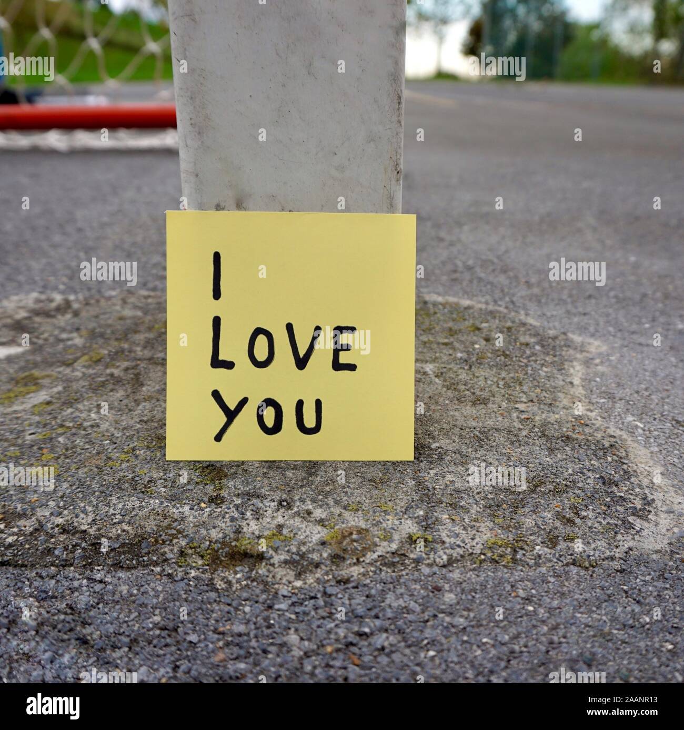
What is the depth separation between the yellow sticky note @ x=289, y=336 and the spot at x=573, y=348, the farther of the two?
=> 8.5 cm
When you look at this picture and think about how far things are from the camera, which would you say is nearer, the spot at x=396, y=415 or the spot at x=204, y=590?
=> The spot at x=204, y=590
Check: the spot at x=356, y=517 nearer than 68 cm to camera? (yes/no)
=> Yes
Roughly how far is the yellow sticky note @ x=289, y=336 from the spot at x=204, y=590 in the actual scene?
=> 8.4 cm
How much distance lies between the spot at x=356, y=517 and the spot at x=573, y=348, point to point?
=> 14.5 cm
